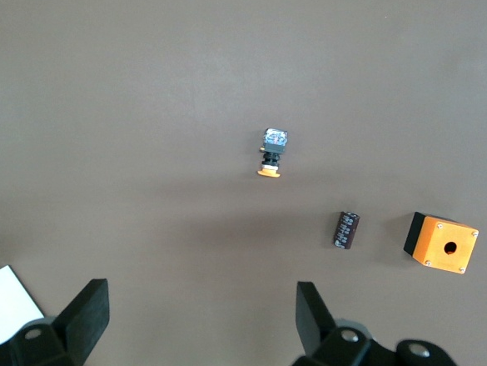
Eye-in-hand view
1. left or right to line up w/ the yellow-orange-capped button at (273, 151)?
Right.
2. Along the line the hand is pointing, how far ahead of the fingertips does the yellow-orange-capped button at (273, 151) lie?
0.383 m.
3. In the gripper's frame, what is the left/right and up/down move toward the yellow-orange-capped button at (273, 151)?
Right 0.092 m / up 0.051 m.
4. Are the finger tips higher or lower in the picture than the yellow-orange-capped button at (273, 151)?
Lower.
